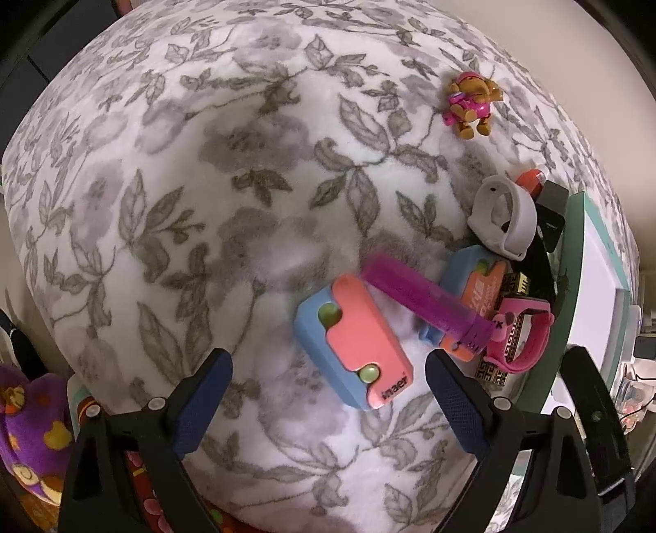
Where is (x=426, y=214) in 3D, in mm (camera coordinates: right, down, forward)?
(65, -44, 151)

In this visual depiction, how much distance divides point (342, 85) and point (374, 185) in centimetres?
9.4

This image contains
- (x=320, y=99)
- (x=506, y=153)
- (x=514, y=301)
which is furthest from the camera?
(x=506, y=153)

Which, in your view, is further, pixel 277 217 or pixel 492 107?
pixel 492 107

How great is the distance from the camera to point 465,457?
0.471 ft

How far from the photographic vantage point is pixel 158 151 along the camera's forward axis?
131 mm

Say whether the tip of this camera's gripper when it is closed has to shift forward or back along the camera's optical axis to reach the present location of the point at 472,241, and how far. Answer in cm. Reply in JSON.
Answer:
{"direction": "forward", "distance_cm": 2.5}

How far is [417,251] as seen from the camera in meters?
0.15

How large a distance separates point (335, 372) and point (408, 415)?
68 mm

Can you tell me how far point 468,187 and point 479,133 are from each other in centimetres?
6.9

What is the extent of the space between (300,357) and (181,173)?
0.14 m

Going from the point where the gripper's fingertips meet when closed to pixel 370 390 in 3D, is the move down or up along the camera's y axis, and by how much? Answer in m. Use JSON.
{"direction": "down", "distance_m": 0.020}

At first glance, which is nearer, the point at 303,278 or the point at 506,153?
the point at 303,278

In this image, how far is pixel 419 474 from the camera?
0.14 m

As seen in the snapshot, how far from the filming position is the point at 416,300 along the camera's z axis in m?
0.13

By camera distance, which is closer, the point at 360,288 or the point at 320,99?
the point at 360,288

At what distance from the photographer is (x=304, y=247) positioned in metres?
0.14

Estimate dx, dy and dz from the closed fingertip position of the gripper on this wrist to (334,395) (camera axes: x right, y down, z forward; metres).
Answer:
(0.005, 0.031, 0.005)

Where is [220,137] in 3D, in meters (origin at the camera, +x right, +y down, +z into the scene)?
(-0.071, -0.097, 0.138)

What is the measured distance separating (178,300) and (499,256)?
0.20 metres

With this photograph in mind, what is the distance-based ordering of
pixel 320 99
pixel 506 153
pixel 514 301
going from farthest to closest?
pixel 506 153
pixel 320 99
pixel 514 301

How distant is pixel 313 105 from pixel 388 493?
288 mm

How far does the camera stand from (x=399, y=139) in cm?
15.4

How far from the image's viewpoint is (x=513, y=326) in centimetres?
13.5

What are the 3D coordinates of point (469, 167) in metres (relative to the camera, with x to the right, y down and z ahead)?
(0.112, -0.089, 0.160)

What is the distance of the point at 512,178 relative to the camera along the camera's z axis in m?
0.17

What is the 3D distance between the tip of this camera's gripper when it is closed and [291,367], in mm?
24
